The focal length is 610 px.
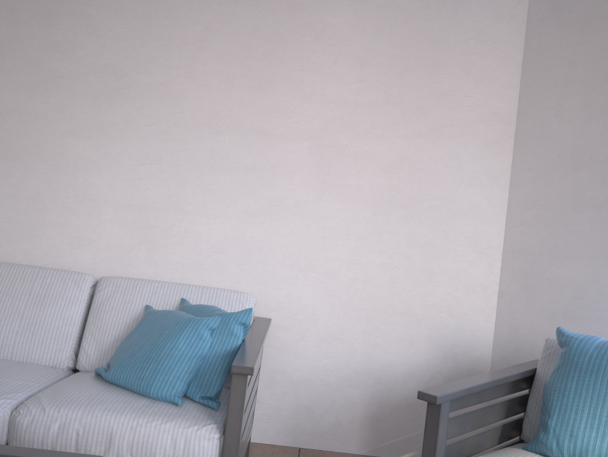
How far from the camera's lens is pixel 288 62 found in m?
2.75

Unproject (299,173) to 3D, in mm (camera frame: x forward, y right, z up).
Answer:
(2731, -21, 248)

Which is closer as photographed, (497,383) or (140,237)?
(497,383)

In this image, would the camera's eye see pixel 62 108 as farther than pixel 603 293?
Yes

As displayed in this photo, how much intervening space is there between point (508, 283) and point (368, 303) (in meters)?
0.63

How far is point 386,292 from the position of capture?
271 cm

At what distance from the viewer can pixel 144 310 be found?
2.47 metres

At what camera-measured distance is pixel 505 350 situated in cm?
266

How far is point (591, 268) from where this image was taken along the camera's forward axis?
2.43 meters

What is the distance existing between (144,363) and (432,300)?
4.20 ft

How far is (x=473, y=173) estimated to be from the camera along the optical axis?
107 inches

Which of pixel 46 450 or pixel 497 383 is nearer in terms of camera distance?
pixel 46 450

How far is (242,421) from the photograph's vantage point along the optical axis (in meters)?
1.90

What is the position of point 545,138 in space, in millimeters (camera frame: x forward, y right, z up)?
(2624, 1059, 392)

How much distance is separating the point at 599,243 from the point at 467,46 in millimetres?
1047

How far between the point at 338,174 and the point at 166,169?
0.77 m

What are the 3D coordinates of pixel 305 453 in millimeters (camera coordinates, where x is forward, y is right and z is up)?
(2696, 7, -988)

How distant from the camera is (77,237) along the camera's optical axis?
273 centimetres

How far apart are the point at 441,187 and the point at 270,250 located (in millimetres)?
818

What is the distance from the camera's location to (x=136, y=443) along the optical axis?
1.89 meters

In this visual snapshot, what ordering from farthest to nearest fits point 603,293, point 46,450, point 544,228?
1. point 544,228
2. point 603,293
3. point 46,450

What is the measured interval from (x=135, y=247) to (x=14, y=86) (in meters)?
0.91

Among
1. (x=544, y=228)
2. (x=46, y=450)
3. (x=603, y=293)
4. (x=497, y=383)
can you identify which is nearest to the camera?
(x=46, y=450)
